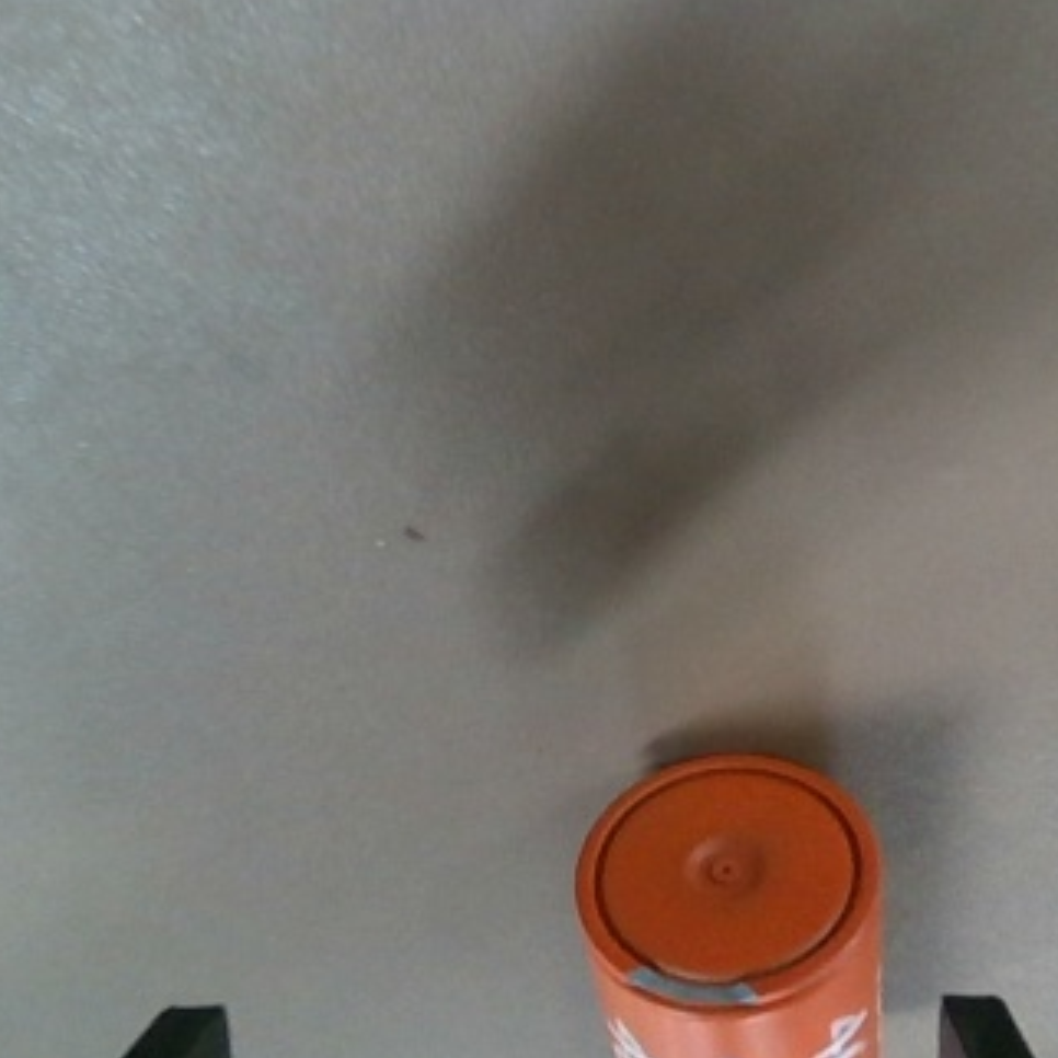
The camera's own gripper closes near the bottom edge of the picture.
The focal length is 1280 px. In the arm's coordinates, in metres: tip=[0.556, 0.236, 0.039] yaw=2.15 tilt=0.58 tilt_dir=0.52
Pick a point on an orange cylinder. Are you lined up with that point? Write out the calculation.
Orange cylinder: at (731, 872)
Where the gripper would land: (606, 877)
Offset right in the image ≈ 0.018 m
Offset up in the image ≈ -0.001 m
Image right, in the arm's axes = (cos(yaw), sin(yaw)) = (cos(2.15), sin(2.15)) = (-0.547, 0.837)
Image up, in the arm's axes = (-sin(yaw), cos(yaw)) = (-0.837, -0.547)
Move = offset right × image right + offset up × image up = 0.018 × (-0.547, 0.837) + (-0.001) × (-0.837, -0.547) = (-0.009, 0.016) m
Goal = tip + move = (0.556, 0.236) + (-0.009, 0.016) = (0.547, 0.252) m
Distance to move = √((-0.009)² + 0.016²) = 0.018 m
Lined up (within 0.02 m)? 0.018 < 0.02, so yes
